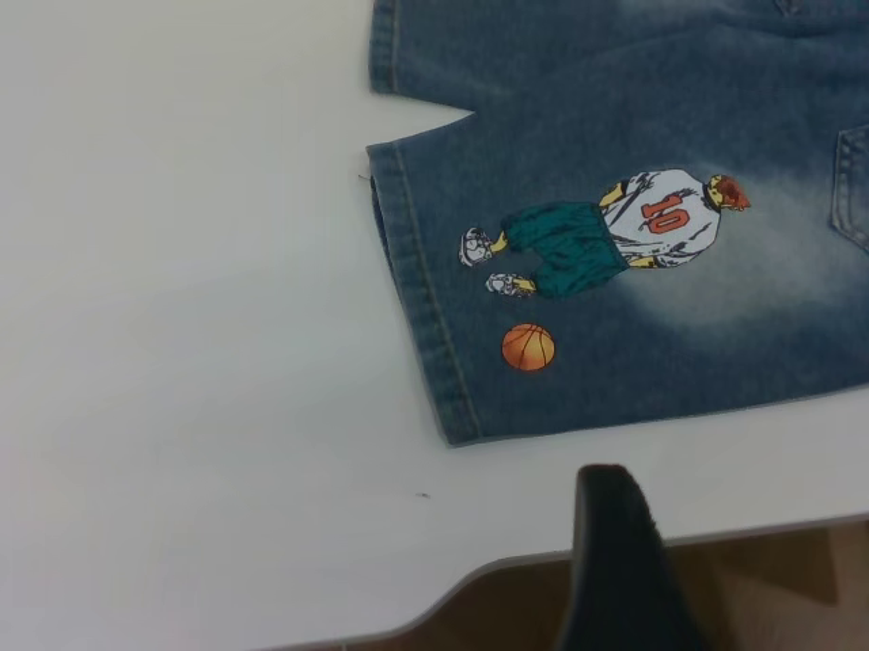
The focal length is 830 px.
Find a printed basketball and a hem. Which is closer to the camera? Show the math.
Printed basketball: pixel (526, 346), depth ≈ 42.7 cm
Hem: pixel (397, 216), depth ≈ 47.5 cm
Compare the depths: 42.7 < 47.5
Closer: printed basketball
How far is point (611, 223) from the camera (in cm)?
46.1
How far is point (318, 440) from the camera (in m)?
0.423
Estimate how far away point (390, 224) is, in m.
0.473
